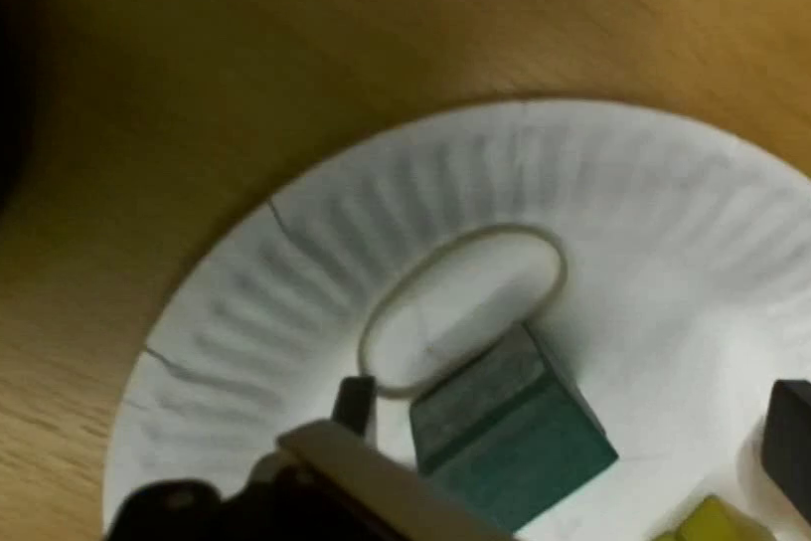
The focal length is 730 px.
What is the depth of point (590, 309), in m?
0.192
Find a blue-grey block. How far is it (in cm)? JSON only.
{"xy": [519, 450], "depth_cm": 17.1}
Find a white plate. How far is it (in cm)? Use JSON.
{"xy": [692, 228], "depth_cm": 18.7}
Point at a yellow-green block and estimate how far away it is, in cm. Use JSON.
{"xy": [716, 535], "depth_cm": 21.5}
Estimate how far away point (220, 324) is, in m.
0.185
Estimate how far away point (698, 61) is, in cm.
18.0
